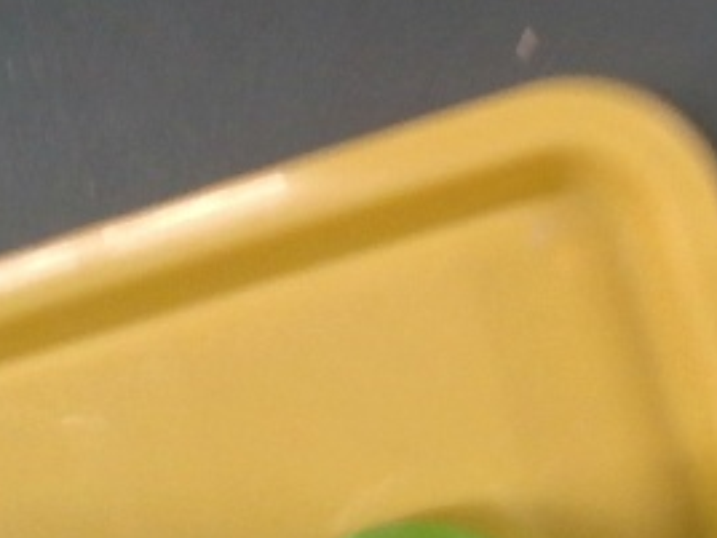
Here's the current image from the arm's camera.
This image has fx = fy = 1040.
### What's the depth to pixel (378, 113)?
It's roughly 10.3 inches from the lens.

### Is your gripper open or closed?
Can't tell; no gripper is visible.

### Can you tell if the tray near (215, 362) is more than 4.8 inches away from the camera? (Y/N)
Y

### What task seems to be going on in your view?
Unclear; perhaps handling something on a tray.

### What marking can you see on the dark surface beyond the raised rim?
There is a small, pale, roughly diamond-shaped speck on it.

